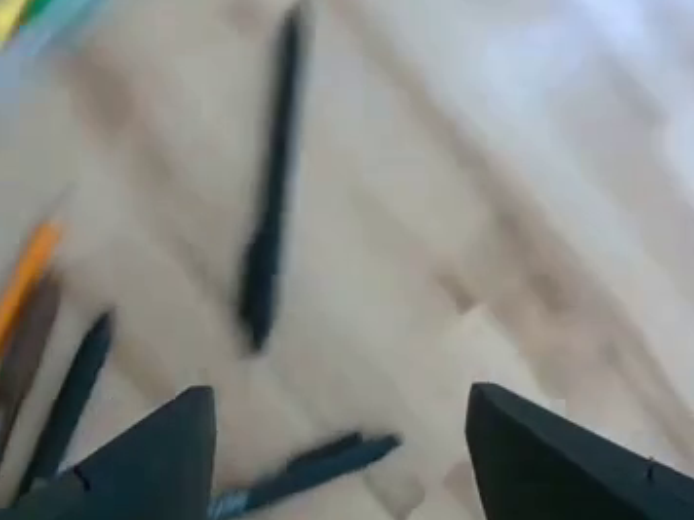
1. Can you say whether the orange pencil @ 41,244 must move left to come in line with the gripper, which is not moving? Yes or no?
No.
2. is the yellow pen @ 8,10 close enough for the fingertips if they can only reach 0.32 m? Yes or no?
Yes.
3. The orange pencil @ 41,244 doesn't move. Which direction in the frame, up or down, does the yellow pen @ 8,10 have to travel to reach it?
down
